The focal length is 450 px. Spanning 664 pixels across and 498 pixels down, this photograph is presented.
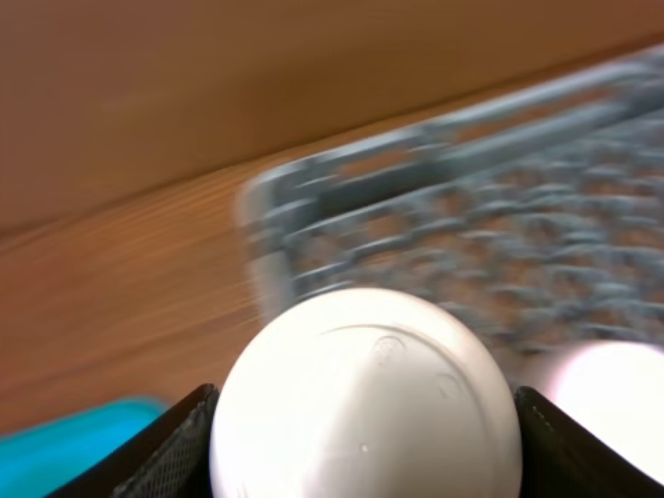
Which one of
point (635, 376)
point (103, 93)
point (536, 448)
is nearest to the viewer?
point (536, 448)

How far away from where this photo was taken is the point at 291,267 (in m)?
0.397

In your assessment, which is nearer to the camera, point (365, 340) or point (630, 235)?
point (365, 340)

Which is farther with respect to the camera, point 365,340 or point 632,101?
point 632,101

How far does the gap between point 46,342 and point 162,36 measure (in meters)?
0.300

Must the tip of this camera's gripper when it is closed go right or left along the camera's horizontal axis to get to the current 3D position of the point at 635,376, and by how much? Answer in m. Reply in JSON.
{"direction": "right", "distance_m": 0.175}

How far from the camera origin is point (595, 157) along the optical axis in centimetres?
37.4

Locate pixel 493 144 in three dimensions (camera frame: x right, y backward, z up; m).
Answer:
(0.136, -0.370, 0.088)

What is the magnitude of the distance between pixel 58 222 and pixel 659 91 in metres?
0.589

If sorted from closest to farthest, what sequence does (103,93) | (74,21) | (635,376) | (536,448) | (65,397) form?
(536,448), (635,376), (74,21), (103,93), (65,397)

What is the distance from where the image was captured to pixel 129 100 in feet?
1.218

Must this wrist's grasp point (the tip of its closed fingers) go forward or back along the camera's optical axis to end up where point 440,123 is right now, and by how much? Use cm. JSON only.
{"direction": "forward", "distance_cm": 24.5}

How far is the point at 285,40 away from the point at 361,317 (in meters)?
0.329

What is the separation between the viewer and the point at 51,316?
1.462 feet

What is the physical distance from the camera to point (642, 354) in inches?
10.19

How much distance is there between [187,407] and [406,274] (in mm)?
322

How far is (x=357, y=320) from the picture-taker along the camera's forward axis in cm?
8.1

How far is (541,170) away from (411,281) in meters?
0.152

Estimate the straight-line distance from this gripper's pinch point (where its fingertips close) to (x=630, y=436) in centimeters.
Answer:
23.3

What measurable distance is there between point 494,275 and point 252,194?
0.703 feet

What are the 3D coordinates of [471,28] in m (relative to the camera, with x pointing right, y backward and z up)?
(0.123, -0.386, 0.195)

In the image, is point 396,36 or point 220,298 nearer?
point 396,36

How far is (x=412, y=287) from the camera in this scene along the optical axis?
1.279 feet

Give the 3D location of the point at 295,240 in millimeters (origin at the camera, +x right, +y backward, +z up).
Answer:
(-31, -390, 8)

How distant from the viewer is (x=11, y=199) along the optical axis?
1.452 feet

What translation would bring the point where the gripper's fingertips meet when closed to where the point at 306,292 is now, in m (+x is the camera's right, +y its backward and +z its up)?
(-0.028, -0.301, -0.004)

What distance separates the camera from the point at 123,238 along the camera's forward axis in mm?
468
